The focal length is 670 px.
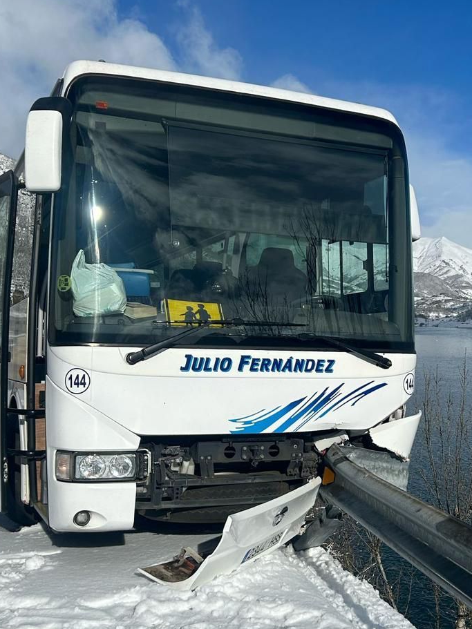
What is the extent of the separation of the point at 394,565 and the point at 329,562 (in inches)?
400

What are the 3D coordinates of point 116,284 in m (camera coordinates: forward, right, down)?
(4.08, -0.71, -0.18)

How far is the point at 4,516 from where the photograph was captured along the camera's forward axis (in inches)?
244

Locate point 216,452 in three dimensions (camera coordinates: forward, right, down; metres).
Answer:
(4.33, -0.12, 0.89)

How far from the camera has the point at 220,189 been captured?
4486mm

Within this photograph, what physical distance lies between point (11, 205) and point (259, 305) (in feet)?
5.72

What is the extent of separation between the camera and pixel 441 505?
1427 cm

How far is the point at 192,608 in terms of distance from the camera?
3878 millimetres

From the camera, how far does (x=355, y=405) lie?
14.8 feet

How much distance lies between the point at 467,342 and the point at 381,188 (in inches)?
2643

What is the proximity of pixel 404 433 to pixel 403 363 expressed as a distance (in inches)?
21.0

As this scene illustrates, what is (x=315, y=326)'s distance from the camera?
14.7ft

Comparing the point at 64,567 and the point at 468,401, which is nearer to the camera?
the point at 64,567

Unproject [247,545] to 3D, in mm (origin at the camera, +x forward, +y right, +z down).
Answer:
(4197, 75, 1461)

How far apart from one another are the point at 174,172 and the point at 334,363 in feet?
5.29

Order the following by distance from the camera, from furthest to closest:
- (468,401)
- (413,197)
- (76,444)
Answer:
(468,401) > (413,197) > (76,444)

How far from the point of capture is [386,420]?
4.69m

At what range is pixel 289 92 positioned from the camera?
4.83 m

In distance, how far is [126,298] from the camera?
162 inches

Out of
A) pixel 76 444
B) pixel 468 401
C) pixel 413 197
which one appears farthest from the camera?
pixel 468 401

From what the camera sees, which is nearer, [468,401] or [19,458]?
[19,458]

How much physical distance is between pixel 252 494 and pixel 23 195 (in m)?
2.68

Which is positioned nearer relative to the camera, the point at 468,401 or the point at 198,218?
the point at 198,218
